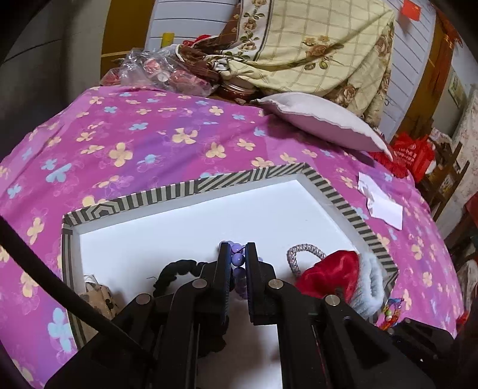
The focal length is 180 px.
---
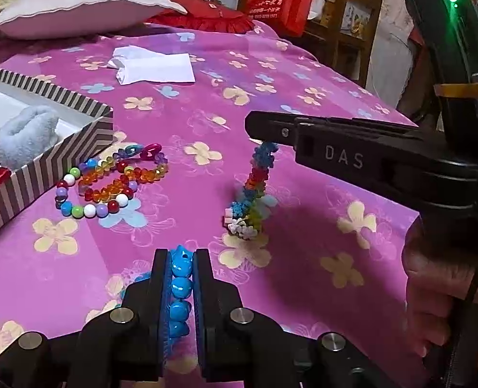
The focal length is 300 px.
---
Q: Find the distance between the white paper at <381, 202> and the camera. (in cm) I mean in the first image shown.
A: 32.4 cm
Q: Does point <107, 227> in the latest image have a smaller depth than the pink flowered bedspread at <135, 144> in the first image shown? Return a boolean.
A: True
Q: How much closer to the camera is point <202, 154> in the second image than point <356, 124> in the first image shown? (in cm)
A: 10.2 cm
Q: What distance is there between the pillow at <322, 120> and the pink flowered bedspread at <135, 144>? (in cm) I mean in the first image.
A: 39.1 cm
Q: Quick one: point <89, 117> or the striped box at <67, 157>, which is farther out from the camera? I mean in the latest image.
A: Point <89, 117>
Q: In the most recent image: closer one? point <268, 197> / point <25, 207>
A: Point <25, 207>
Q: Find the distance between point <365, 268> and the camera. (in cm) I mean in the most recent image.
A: 23.8 cm
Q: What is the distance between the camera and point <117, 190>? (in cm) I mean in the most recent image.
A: 21.8 cm
